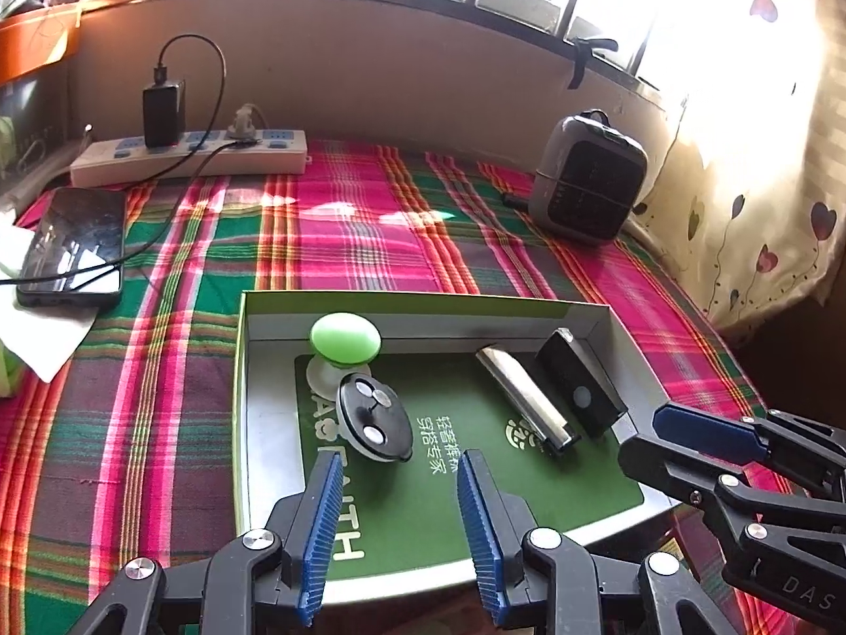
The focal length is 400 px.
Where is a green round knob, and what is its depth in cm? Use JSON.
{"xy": [346, 339], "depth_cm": 18.7}
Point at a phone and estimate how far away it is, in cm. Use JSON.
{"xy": [74, 247], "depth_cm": 20.5}
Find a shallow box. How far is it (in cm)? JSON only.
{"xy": [265, 431], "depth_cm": 18.0}
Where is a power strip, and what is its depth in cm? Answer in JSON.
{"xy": [189, 159], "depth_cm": 31.8}
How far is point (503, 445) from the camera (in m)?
0.205
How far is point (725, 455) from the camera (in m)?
0.133
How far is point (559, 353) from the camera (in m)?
0.235
